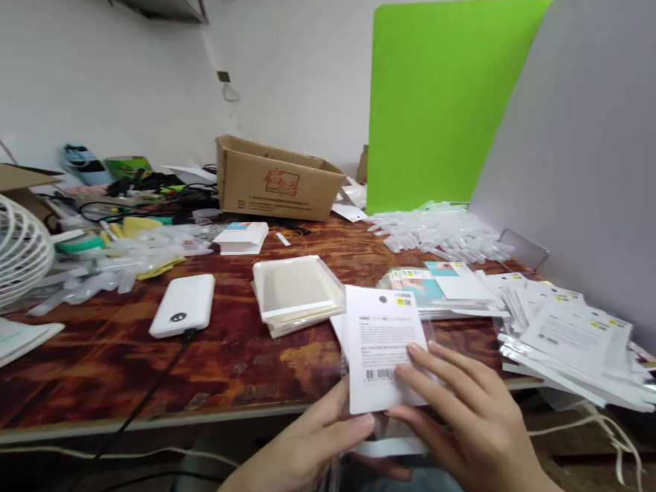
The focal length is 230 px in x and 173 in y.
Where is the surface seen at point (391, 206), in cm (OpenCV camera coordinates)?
(21.4, -17.7, 76.8)

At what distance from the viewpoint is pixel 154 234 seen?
590 mm

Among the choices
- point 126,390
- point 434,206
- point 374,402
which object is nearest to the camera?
point 374,402

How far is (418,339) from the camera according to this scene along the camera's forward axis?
21.9 centimetres

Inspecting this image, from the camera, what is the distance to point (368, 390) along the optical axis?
17.8 cm

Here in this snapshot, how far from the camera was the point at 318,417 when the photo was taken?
0.169 meters

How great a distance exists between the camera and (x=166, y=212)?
2.513ft

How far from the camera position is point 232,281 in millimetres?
488

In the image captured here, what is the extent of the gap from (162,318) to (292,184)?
47.7 centimetres

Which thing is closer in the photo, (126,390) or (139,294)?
(126,390)

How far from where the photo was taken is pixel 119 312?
42.1cm

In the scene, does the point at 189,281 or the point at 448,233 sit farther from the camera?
the point at 448,233

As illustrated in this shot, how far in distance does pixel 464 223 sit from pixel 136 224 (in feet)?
2.759

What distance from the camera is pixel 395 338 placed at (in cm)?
21.4

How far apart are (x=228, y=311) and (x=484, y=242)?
24.46 inches

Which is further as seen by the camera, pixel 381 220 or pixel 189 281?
pixel 381 220

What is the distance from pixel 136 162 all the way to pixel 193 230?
83.0 cm

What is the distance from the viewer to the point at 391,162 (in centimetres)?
69.7

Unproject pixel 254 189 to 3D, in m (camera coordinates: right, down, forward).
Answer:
(-0.184, -0.189, 0.633)

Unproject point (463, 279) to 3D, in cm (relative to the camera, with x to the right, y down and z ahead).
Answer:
(25.9, 8.3, 41.2)

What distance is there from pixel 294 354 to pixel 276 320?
6.6 cm

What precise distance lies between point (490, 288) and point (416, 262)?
177 millimetres

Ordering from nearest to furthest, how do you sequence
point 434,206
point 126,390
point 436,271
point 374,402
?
point 374,402, point 126,390, point 436,271, point 434,206
